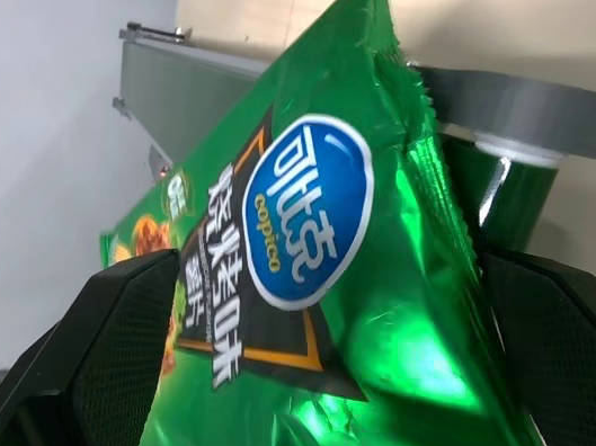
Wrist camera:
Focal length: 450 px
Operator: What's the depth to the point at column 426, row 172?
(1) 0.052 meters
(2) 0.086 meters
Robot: 2
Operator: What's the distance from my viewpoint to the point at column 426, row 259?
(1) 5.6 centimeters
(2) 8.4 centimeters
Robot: 2
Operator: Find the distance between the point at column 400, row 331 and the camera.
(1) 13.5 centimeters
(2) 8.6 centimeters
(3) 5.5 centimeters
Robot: 2
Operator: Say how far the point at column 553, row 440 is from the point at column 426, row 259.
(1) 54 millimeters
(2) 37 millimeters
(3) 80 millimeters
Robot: 2
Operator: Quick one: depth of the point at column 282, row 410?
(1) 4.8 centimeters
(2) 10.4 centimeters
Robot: 2
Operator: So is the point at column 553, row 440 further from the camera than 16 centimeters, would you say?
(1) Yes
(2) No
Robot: 2
